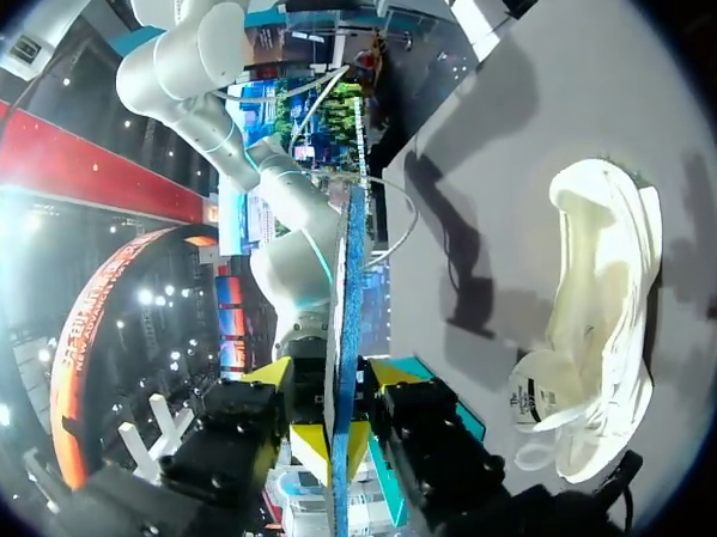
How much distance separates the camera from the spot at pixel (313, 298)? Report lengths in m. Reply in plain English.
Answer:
0.35 m or so.
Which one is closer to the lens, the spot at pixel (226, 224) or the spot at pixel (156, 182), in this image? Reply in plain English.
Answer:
the spot at pixel (226, 224)
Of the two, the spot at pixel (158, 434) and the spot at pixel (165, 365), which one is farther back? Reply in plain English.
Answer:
My answer is the spot at pixel (165, 365).
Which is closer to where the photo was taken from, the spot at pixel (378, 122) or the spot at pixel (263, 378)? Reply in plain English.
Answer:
The spot at pixel (263, 378) is closest.
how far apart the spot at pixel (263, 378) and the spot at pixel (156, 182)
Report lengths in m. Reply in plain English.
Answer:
Somewhere around 5.64 m.
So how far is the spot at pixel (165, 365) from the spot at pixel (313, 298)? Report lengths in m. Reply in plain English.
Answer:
roughly 6.13 m
